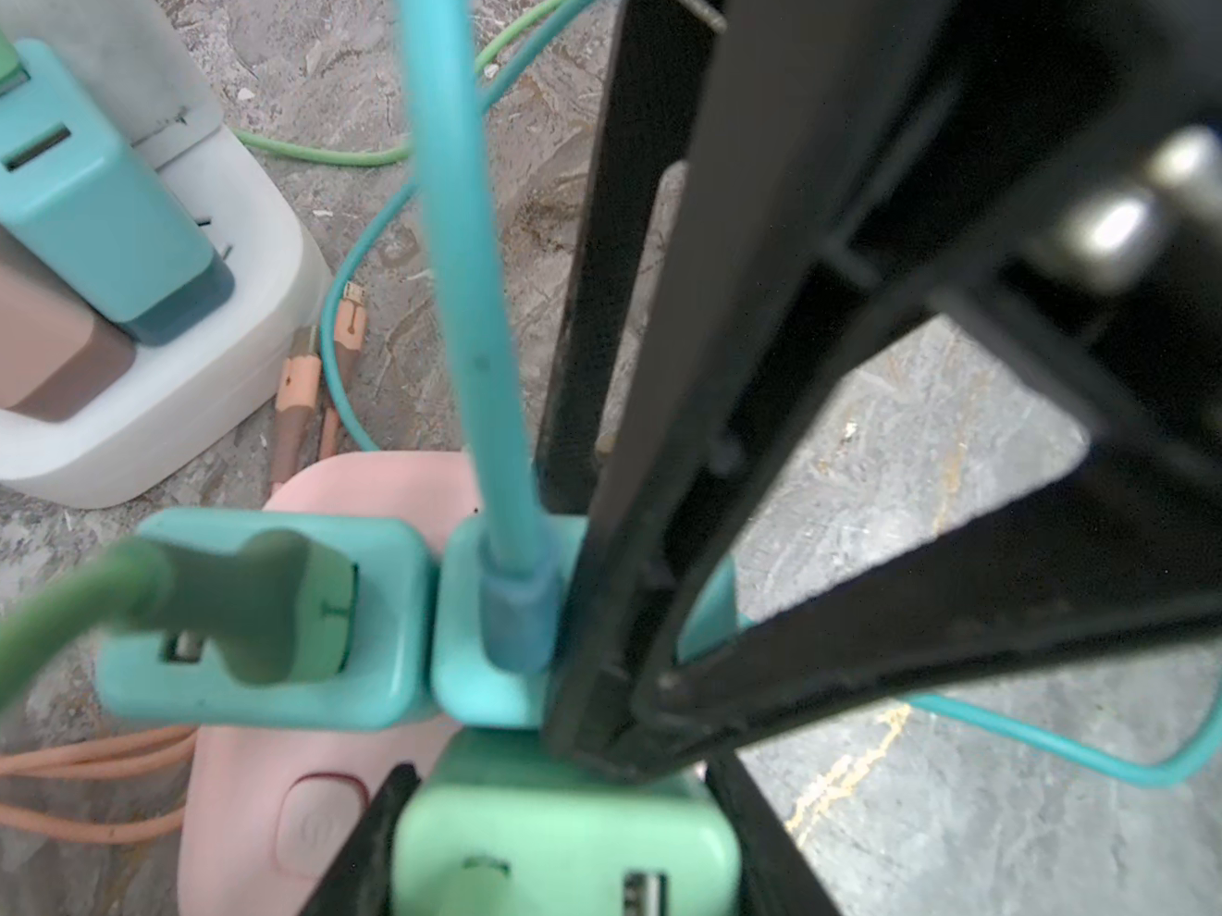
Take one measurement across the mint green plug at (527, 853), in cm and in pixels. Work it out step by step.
Physical size: about 4.0 cm
Edge pixels: (392, 853), (739, 853)
Apparent size = 739 - 392 = 347 px
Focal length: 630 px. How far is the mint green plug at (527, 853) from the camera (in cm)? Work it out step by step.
Distance from the camera = focal length * physical size / apparent size = 630 * 4.0 / 347 = 7.3 cm
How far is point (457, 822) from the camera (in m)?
0.072
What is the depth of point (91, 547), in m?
0.168
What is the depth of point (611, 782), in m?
0.076
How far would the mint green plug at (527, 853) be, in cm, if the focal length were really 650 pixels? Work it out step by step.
Distance from the camera = focal length * physical size / apparent size = 650 * 4.0 / 347 = 7.5 cm
